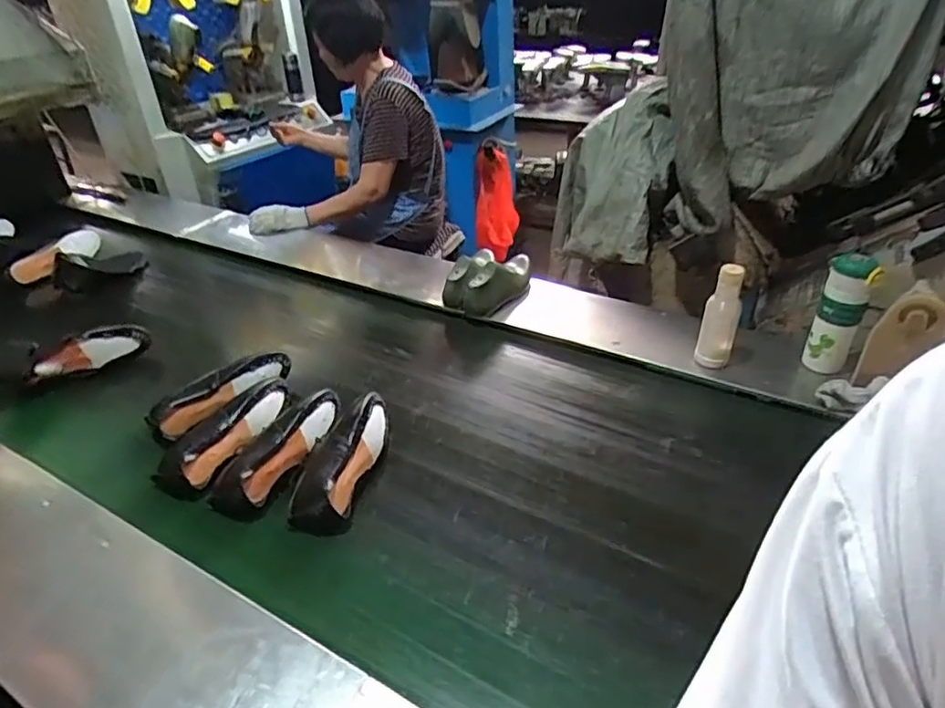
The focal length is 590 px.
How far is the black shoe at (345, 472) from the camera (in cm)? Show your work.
Edge pixels: (378, 393), (305, 533)
True size across the view ≈ 25.9 cm
Size in pixels = √((378 - 305)² + (533 - 393)²) = 158 px
Depth = focal length × true size / size in pixels = 590 × 25.9 / 158 = 96.7 cm
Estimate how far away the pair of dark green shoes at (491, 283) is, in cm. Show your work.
Edge pixels: (444, 284), (529, 284)
True size across the view ≈ 20.5 cm
Size in pixels = 529 - 444 = 85 px
Depth = focal length × true size / size in pixels = 590 × 20.5 / 85 = 142.3 cm
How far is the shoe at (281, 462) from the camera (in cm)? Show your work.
Edge pixels: (326, 388), (224, 515)
True size across the view ≈ 27.3 cm
Size in pixels = √((326 - 224)² + (515 - 388)²) = 163 px
Depth = focal length × true size / size in pixels = 590 × 27.3 / 163 = 98.8 cm
